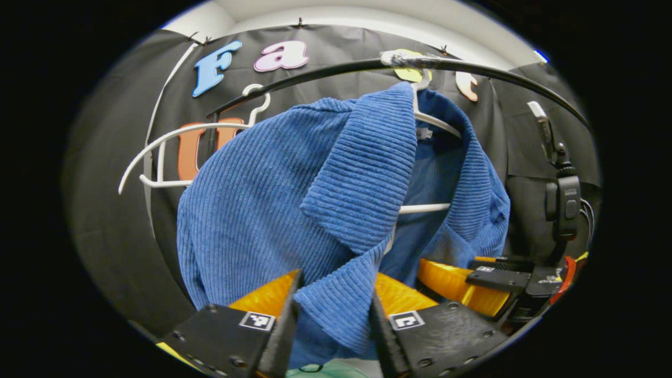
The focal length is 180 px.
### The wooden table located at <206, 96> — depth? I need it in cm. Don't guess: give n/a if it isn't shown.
n/a

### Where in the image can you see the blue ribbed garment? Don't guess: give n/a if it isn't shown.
<290, 201>

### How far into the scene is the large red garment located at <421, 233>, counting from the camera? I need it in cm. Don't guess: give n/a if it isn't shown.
n/a

